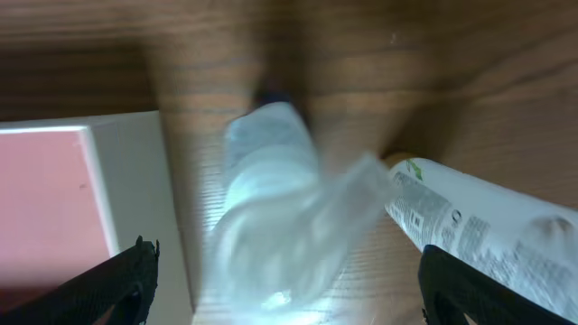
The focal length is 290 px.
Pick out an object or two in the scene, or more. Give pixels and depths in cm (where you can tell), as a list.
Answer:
- white tube (473, 217): 13.4 cm
- clear spray bottle (271, 204)

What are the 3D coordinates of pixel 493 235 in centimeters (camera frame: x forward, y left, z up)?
(12.1, -8.7, -3.1)

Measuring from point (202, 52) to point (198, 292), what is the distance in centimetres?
20.6

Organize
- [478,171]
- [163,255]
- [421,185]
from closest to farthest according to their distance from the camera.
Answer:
[421,185]
[163,255]
[478,171]

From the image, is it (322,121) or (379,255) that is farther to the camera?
(379,255)

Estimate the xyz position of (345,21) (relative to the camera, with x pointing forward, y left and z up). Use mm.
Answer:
(214, -43, 103)

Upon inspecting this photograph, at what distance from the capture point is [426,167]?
18.9cm

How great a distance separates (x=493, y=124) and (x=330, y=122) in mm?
133

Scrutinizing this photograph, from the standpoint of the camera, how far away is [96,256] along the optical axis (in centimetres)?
25.1

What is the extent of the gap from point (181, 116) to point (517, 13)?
26.5 centimetres

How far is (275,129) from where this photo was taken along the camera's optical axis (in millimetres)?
231

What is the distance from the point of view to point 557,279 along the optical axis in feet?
0.321

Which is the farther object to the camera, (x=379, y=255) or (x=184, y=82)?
(x=379, y=255)

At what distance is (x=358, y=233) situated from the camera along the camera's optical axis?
0.255m

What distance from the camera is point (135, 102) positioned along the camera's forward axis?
22.4 centimetres

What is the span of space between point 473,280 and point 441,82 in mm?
196

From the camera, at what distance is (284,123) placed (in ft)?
0.754

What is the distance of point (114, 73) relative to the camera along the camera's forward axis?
0.219 metres
